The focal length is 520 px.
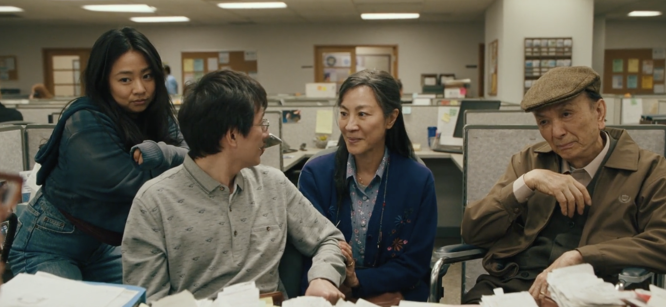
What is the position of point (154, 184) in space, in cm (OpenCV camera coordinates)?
(-41, 7, 121)

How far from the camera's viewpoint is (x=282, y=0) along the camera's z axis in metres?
7.53

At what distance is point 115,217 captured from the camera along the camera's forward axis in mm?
1468

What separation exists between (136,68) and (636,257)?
145 cm

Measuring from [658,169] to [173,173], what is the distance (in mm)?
1259

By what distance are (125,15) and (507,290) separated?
9103 mm

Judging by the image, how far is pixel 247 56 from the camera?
10.9 meters

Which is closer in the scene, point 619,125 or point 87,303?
point 87,303

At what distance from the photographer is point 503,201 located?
4.83ft

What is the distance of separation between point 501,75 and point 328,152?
256 inches

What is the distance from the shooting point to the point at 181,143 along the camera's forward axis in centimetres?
168

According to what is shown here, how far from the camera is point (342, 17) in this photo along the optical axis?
9.68 m

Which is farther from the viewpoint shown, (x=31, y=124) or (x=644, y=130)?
(x=31, y=124)

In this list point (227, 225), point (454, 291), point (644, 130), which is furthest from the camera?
point (454, 291)

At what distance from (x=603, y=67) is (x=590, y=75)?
974cm

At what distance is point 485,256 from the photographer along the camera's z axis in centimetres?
159

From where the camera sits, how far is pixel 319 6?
27.0 feet

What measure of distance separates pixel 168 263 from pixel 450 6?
7878mm

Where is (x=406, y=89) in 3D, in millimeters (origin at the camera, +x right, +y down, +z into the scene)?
(1495, -1313, 10657)

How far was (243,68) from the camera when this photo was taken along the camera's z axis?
11025mm

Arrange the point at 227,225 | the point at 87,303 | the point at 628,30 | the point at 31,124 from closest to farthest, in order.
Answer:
1. the point at 87,303
2. the point at 227,225
3. the point at 31,124
4. the point at 628,30

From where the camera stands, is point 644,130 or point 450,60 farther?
point 450,60

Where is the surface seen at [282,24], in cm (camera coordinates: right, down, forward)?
(-102, -262, 1060)
